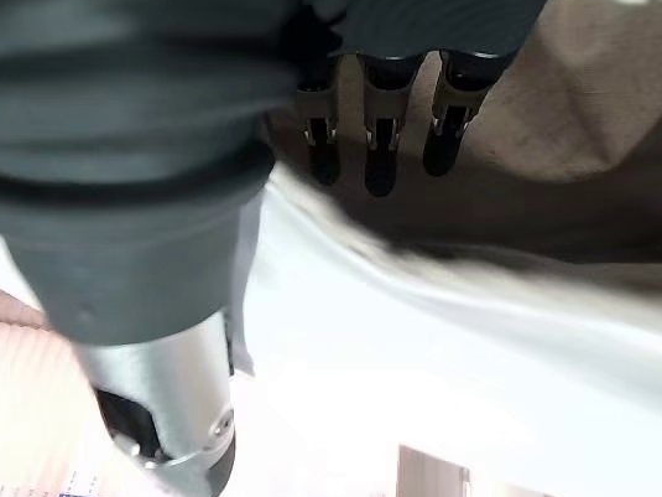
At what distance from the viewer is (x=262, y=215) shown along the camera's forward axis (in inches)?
3.57

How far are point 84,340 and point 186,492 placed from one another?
0.047 meters

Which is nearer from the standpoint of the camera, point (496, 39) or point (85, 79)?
point (85, 79)

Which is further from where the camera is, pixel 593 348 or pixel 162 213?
pixel 593 348

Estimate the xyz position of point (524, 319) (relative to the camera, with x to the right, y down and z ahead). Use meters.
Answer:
(0.044, 0.016, 0.088)

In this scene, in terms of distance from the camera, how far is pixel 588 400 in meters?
0.106

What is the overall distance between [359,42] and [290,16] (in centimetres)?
2.1

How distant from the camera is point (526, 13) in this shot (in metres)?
0.073

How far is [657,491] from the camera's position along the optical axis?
0.138m

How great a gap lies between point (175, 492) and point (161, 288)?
0.188ft

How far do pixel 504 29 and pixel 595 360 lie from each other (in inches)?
2.97

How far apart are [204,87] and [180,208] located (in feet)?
0.050

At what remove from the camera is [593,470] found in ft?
0.461

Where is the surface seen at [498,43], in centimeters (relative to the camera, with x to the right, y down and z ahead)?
(3.2, -3.9, 8.0)

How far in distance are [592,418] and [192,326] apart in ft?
0.386

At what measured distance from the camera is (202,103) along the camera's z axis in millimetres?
49

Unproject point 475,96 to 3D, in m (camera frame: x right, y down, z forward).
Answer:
(0.043, -0.045, 0.121)

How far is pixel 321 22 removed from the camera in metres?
0.065

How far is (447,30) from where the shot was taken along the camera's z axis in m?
0.074

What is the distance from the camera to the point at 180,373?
0.069 m

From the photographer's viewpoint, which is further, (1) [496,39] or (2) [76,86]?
(1) [496,39]
